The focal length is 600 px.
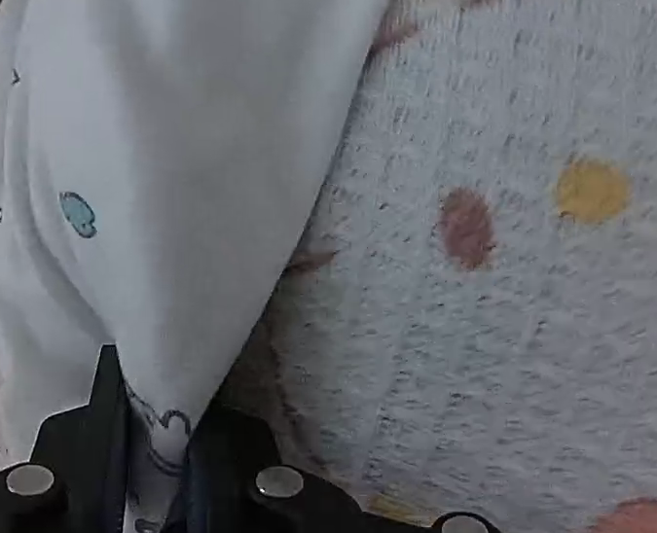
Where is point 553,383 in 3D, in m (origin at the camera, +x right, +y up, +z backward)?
(0.034, -0.018, -0.084)

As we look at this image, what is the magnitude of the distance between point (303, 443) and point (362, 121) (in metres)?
0.06

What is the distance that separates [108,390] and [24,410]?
0.04 metres

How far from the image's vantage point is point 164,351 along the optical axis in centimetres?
9.4

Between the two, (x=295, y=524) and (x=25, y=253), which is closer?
(x=295, y=524)

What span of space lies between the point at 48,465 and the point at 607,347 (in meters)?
0.08

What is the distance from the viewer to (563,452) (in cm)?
8.3

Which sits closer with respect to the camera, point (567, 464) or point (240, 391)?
point (567, 464)

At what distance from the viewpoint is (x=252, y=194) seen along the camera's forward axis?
0.10m

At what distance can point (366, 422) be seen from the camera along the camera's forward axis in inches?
3.94

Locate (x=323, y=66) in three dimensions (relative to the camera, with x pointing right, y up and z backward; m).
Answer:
(0.000, 0.031, -0.091)

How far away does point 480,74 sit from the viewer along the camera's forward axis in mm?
82

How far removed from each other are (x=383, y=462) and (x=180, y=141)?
0.06m

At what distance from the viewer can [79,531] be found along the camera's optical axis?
0.07 meters

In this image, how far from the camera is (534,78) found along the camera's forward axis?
0.258 feet

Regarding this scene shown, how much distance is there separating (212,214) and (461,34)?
0.157 feet

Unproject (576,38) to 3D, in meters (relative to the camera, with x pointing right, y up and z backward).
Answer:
(0.037, 0.030, -0.076)

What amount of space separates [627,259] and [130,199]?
74mm

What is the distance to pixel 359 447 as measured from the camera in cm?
10.3

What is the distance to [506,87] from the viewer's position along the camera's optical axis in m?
0.08
